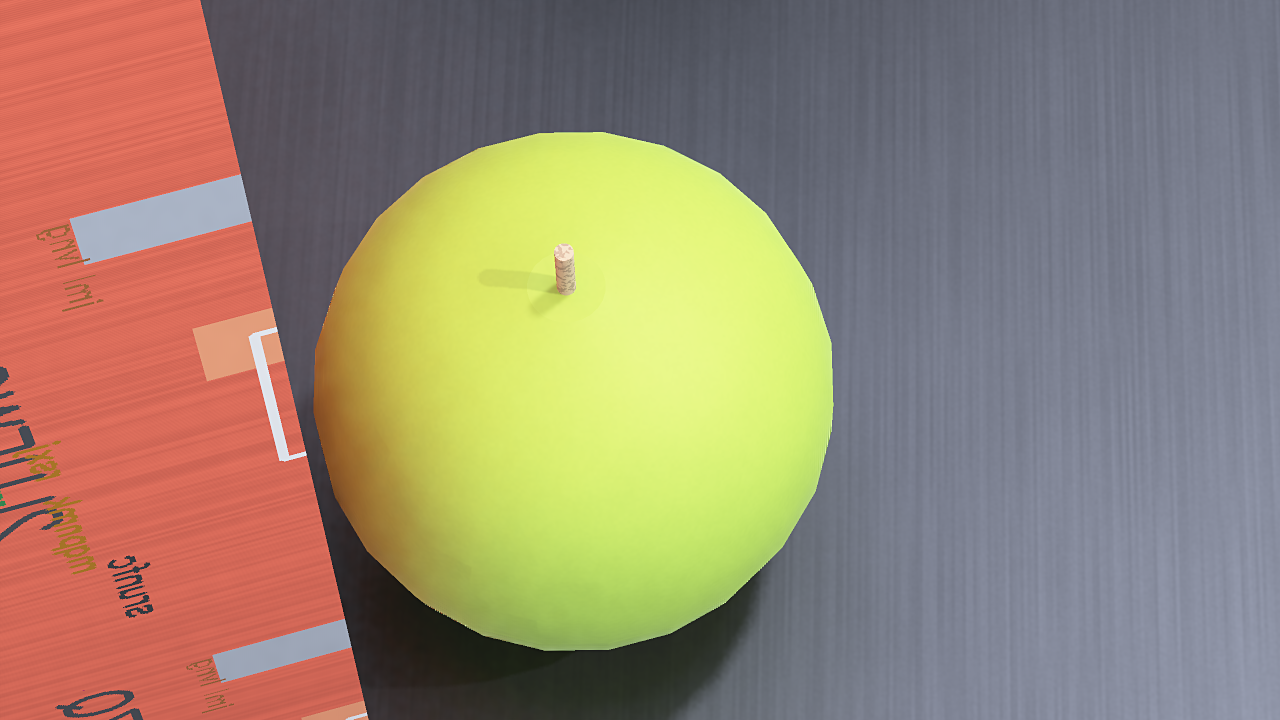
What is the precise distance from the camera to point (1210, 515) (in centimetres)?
56.5

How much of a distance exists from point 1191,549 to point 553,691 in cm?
9.3

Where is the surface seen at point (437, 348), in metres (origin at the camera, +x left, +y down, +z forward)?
(0.026, -0.001, 0.510)

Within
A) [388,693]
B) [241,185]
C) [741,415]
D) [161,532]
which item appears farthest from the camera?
[388,693]

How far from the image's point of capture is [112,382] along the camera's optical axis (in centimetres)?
41.8

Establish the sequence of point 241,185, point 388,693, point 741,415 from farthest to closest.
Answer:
1. point 388,693
2. point 741,415
3. point 241,185

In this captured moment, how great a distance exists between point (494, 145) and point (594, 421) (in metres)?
0.049

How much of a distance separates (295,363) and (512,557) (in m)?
0.078

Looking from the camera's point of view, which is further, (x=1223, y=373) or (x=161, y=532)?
(x=1223, y=373)

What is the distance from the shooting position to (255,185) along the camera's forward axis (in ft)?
1.935

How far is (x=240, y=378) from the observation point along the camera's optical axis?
0.425 metres

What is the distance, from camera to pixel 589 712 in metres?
0.554

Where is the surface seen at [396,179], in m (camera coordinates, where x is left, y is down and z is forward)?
(0.036, -0.027, 0.590)

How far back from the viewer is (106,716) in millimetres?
502

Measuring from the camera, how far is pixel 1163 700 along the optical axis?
0.554 m

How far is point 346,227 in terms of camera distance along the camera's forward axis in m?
0.587

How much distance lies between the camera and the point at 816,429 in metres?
0.527

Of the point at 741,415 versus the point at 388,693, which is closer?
the point at 741,415

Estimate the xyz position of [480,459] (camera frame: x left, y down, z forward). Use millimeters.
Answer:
(21, 13, 507)

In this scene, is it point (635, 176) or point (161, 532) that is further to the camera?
point (635, 176)

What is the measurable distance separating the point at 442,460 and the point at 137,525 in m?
0.066

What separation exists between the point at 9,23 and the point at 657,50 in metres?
0.257

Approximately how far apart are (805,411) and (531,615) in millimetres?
45
